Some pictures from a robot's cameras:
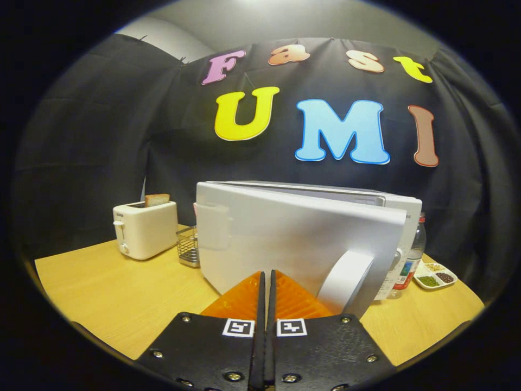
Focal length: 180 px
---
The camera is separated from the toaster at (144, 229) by 0.394 metres.
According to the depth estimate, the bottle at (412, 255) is 0.222 metres from the camera.
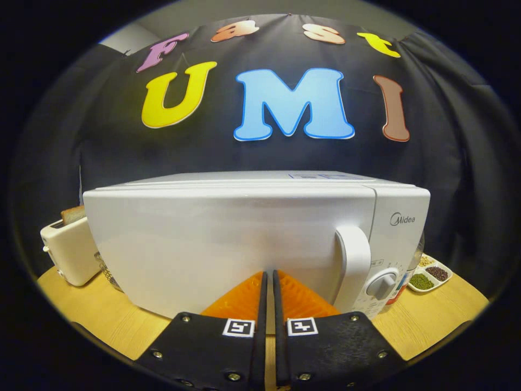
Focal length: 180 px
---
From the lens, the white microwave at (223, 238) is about 0.130 metres away.
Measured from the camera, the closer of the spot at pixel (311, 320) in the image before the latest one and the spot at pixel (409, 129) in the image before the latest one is the spot at pixel (311, 320) in the image before the latest one.
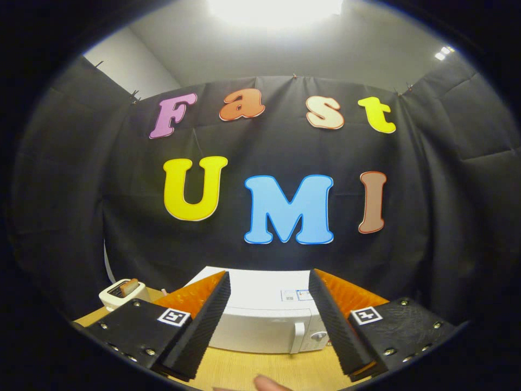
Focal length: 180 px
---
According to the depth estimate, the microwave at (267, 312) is 0.307 metres from the camera.
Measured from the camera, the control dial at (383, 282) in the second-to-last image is 0.127 metres away.
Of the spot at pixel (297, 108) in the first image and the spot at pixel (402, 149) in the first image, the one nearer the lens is the spot at pixel (402, 149) in the first image.
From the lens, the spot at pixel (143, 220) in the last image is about 0.696 metres away.
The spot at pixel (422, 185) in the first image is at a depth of 0.456 metres.
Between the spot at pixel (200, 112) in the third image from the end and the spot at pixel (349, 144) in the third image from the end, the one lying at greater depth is the spot at pixel (200, 112) in the third image from the end.
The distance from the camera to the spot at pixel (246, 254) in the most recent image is 0.648 metres.
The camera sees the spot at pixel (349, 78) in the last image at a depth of 1.429 metres.
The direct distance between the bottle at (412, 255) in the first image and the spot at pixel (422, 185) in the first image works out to 0.434 metres.
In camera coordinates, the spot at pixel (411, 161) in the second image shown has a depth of 0.436 metres.
